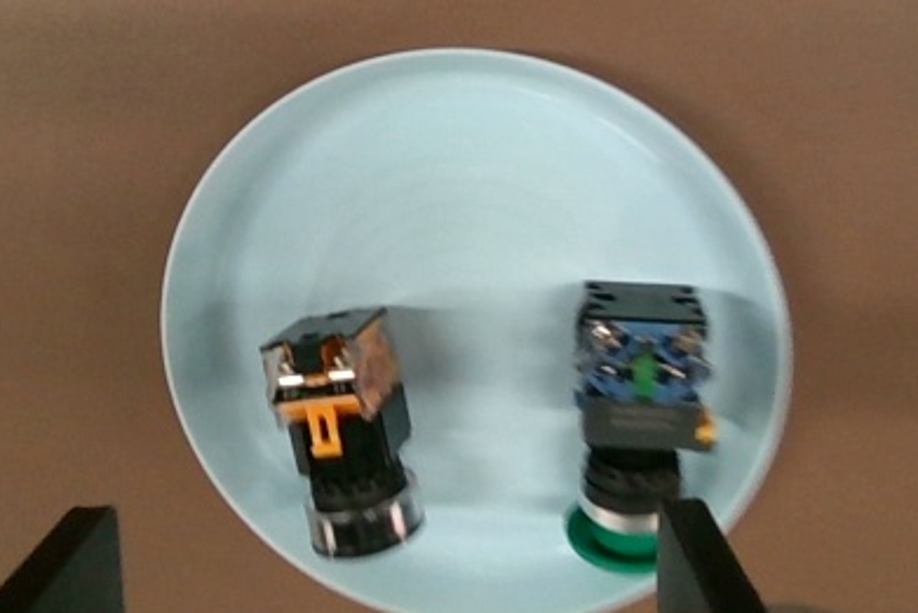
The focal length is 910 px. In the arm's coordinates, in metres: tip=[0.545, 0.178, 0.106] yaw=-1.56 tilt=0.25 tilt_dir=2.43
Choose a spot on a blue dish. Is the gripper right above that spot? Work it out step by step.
Blue dish: at (473, 137)
Spot straight below the gripper: (482, 279)
Offset right in the picture: about -0.002 m
Offset up in the picture: about 0.044 m
Picture right, in the arm's axes = (cos(yaw), sin(yaw)) = (cos(-1.56), sin(-1.56)) = (0.011, -1.000)
Picture up, in the arm's axes = (-sin(yaw), cos(yaw)) = (1.000, 0.011)
Move = offset right * picture right + offset up * picture up = -0.002 * (0.011, -1.000) + 0.044 * (1.000, 0.011) = (0.044, 0.002) m
New position = tip + move = (0.545, 0.178) + (0.044, 0.002) = (0.589, 0.180) m
Distance to move = sqrt(0.044^2 + 0.002^2) = 0.044 m
Lined up (within 0.02 m)? 0.044 >= 0.02, so no
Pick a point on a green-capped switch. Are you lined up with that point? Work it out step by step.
Green-capped switch: at (644, 391)
Spot straight below the gripper: (482, 279)
Offset right in the picture: about 0.049 m
Offset up in the picture: about -0.020 m
Picture right, in the arm's axes = (cos(yaw), sin(yaw)) = (cos(-1.56), sin(-1.56)) = (0.011, -1.000)
Picture up, in the arm's axes = (-sin(yaw), cos(yaw)) = (1.000, 0.011)
Move = offset right * picture right + offset up * picture up = 0.049 * (0.011, -1.000) + (-0.020) * (1.000, 0.011) = (-0.019, -0.049) m
New position = tip + move = (0.545, 0.178) + (-0.019, -0.049) = (0.526, 0.129) m
Distance to move = sqrt((-0.019)^2 + (-0.049)^2) = 0.053 m
Lined up (within 0.02 m)? 0.053 >= 0.02, so no
